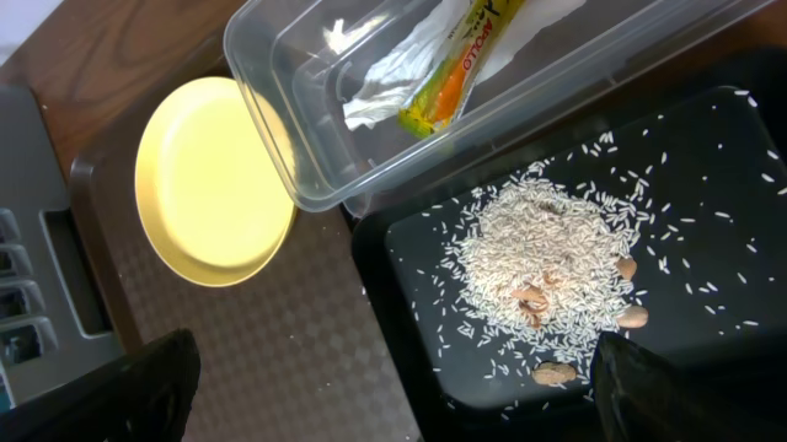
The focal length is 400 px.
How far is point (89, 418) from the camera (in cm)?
6.3
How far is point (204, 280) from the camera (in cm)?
36.5
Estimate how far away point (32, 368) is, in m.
0.365
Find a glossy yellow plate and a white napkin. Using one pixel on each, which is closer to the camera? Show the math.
Glossy yellow plate: at (214, 203), depth ≈ 37.3 cm
White napkin: at (397, 73), depth ≈ 28.4 cm
Compare the depths: 28.4 < 37.3
Closer to the camera: white napkin
